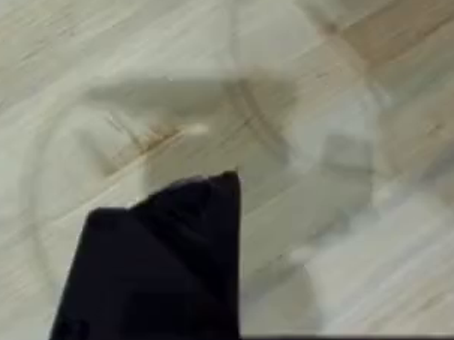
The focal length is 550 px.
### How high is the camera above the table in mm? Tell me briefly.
It's 472 millimeters up.

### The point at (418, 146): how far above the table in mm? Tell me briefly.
Its height is 0 millimeters.

